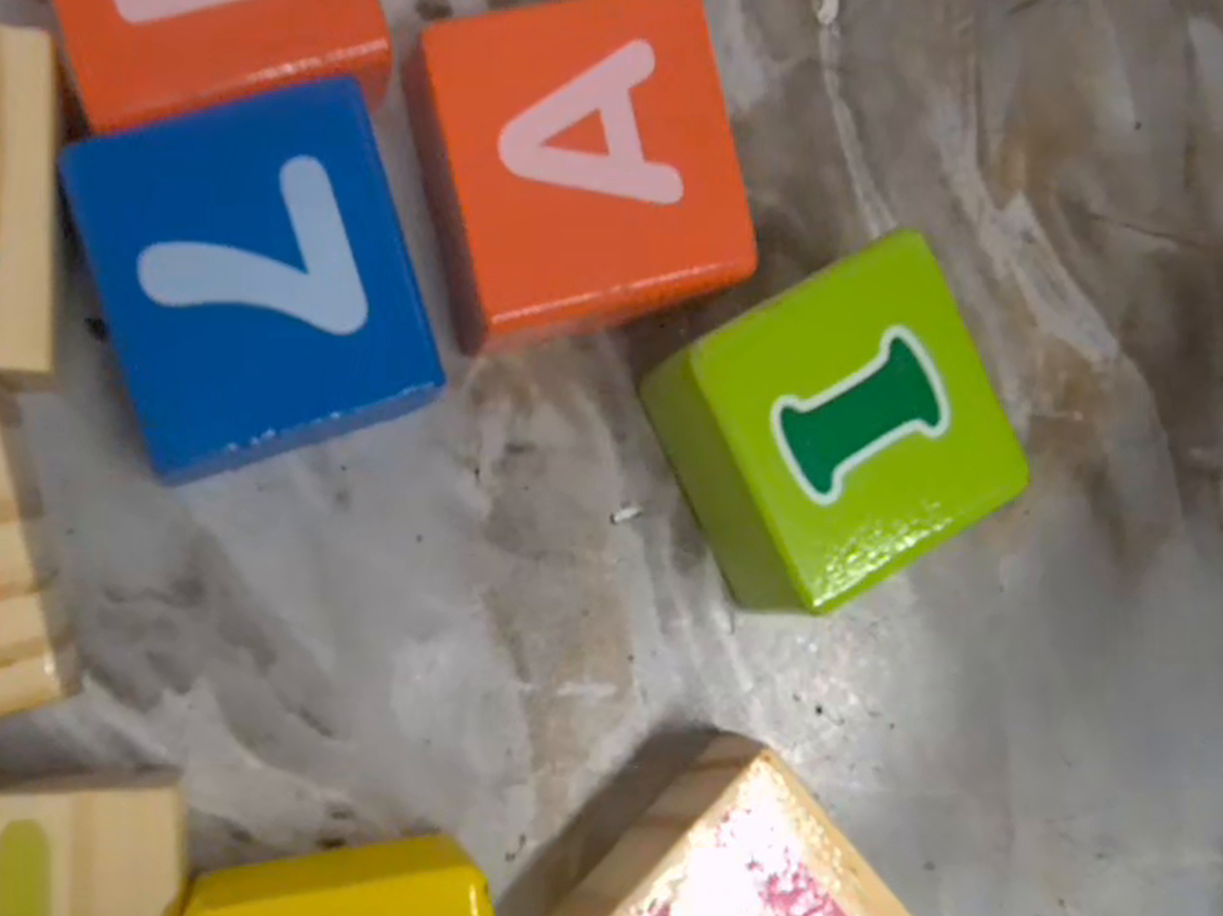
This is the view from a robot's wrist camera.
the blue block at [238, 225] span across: 3 cm
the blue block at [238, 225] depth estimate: 12 cm
